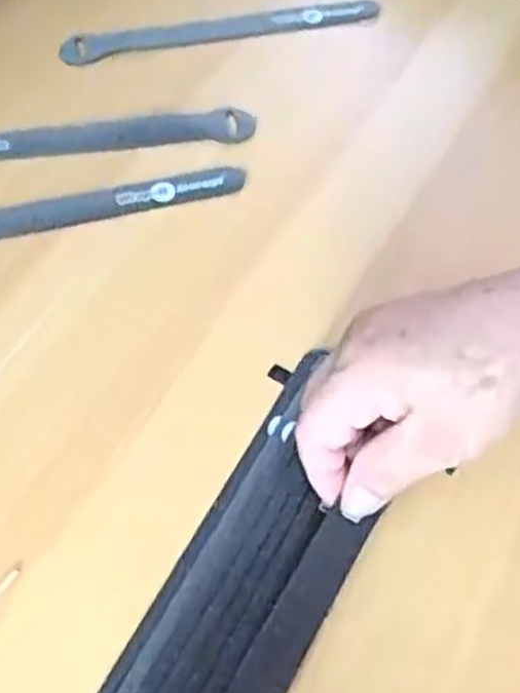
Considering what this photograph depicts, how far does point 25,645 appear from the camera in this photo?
1.010 ft

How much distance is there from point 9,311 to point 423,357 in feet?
0.643

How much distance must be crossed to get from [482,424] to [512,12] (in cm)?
32.9

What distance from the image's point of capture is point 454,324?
0.934 feet

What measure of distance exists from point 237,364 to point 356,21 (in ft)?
0.846

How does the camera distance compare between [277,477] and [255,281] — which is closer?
[277,477]

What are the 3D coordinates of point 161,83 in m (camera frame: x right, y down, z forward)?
(-0.059, -0.157, 0.467)

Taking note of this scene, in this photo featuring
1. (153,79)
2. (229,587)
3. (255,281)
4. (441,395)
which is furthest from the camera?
(153,79)

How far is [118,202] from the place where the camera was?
40.7 cm

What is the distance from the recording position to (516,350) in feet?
0.908

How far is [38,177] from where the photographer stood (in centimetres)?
43.4

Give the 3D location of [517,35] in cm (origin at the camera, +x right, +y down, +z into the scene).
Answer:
(16.3, -19.7, 49.7)

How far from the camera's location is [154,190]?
409 mm

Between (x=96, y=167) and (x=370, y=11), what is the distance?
20.6 cm

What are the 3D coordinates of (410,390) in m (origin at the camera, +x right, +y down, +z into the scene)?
(0.053, 0.015, 0.286)

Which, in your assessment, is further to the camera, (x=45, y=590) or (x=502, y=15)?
(x=502, y=15)

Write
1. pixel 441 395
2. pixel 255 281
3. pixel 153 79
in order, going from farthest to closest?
1. pixel 153 79
2. pixel 255 281
3. pixel 441 395

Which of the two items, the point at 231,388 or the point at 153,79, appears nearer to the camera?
the point at 231,388

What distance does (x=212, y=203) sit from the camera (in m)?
0.413

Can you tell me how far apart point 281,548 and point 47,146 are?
25.3 centimetres

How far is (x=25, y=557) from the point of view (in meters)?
0.319

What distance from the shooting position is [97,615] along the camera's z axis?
1.038 ft

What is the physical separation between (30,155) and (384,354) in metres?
0.247
